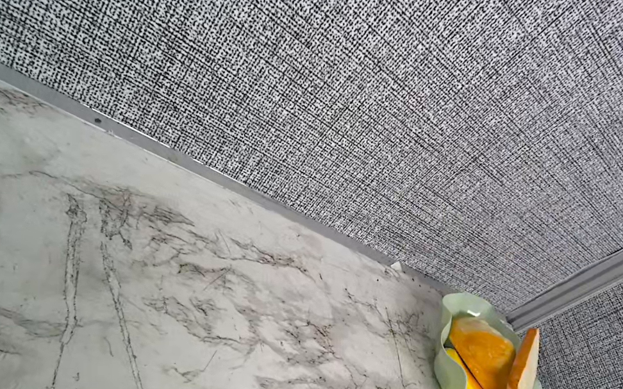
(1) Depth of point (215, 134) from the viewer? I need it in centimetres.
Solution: Maybe 49.8 centimetres.
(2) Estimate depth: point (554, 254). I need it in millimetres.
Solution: 715 millimetres or so.
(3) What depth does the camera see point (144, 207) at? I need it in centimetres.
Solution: Point (144, 207) sits about 39.9 centimetres away.
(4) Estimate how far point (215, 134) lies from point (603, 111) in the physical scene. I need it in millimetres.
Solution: Estimated: 460 millimetres.
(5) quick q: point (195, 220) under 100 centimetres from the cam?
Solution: yes
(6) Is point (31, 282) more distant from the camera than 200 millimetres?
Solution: yes
